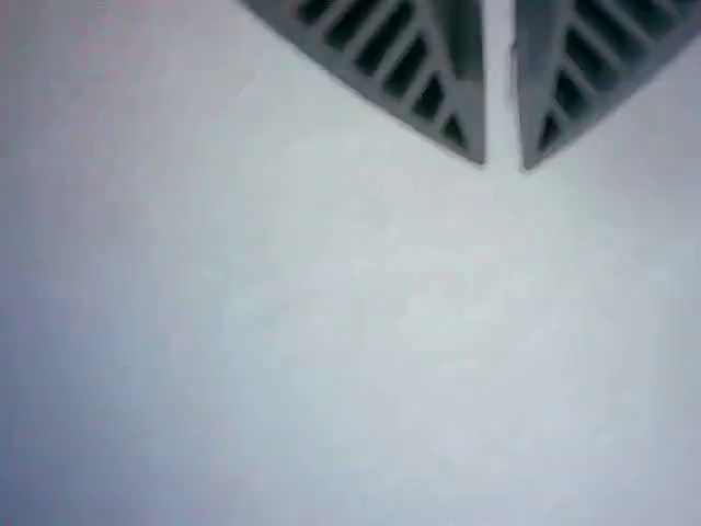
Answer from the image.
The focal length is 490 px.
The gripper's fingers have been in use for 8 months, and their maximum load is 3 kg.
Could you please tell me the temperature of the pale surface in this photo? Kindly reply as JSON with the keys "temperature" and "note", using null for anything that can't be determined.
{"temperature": null, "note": "The temperature of the surface can't be told from a photo."}
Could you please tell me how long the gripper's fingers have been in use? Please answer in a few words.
8 months
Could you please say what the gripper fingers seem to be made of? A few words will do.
Probably plastic
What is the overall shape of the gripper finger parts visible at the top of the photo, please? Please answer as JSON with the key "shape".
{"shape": "triangular"}
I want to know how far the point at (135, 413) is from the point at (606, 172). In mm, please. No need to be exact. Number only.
182
